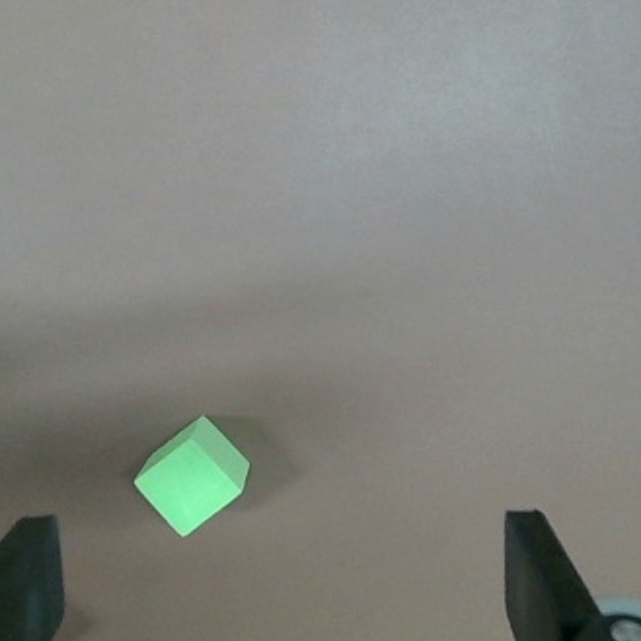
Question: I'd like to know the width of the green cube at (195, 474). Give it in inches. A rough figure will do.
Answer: 3 inches

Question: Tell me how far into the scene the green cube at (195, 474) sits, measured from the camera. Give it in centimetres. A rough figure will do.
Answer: 58 centimetres

